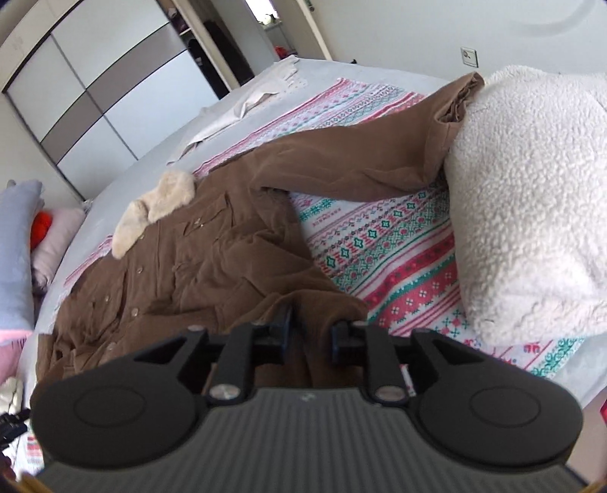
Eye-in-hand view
**What's farther from the viewpoint: the spot at (271, 341) or the spot at (397, 296)?**
the spot at (397, 296)

**What's the distance between the spot at (524, 263) and the spot at (397, 296)?**
approx. 11.9 cm

**I want to know how far the spot at (393, 186) is from the camera.**
approx. 28.4 cm

**depth check: the spot at (513, 263) beyond the spot at (231, 126)?**
no

**The spot at (409, 167) and the spot at (524, 263): which is further from the camera?**
the spot at (409, 167)

